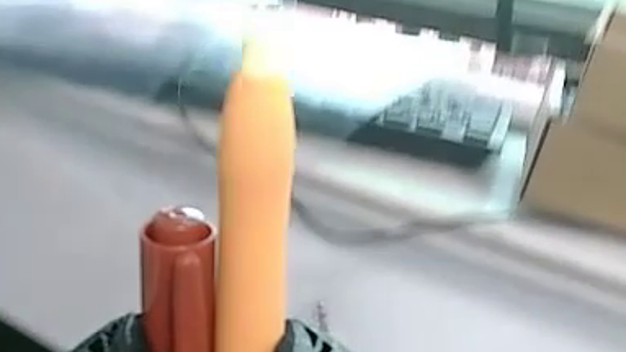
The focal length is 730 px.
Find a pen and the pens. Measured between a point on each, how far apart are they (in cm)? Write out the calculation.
Pen: at (177, 310), depth ~ 12.9 cm
Pens: at (252, 244), depth ~ 12.2 cm
Offset in the image plane ~ 1.8 cm
Depth offset = 12.9 - 12.2 = 0.7 cm
Straight-line distance = sqrt(offset in the image plane**2 + depth offset**2) = sqrt(1.8**2 + 0.7**2) = 1.9 cm
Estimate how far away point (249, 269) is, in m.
0.124
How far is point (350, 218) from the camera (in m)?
0.466
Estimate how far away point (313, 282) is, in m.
0.518
